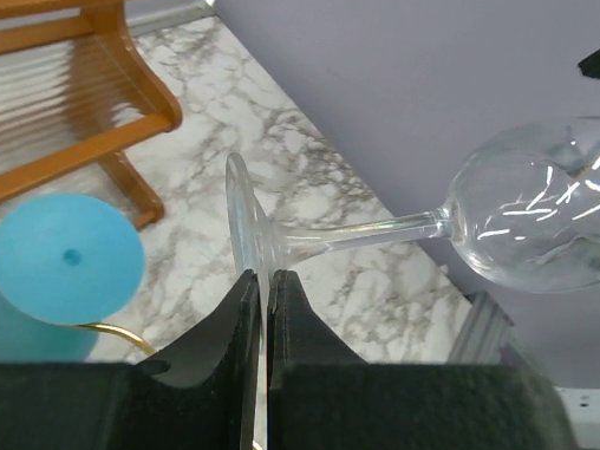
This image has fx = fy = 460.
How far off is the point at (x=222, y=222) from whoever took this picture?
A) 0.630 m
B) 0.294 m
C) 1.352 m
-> A)
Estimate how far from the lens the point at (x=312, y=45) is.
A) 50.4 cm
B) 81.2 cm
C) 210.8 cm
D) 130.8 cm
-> B)
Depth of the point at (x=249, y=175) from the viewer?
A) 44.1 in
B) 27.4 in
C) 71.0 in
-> B)
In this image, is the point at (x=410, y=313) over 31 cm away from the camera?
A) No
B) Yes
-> B)
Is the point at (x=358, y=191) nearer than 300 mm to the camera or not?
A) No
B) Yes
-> A)
